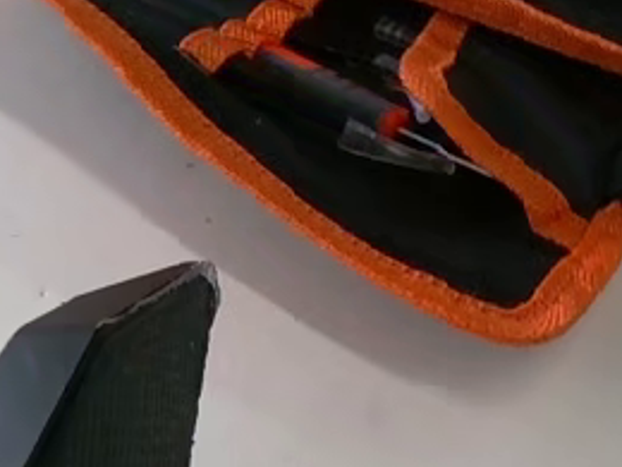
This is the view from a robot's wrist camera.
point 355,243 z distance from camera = 18.3 cm
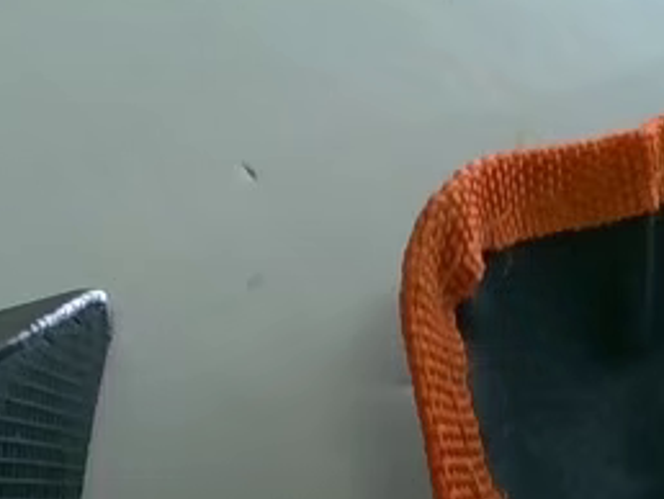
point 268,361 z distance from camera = 10.6 cm
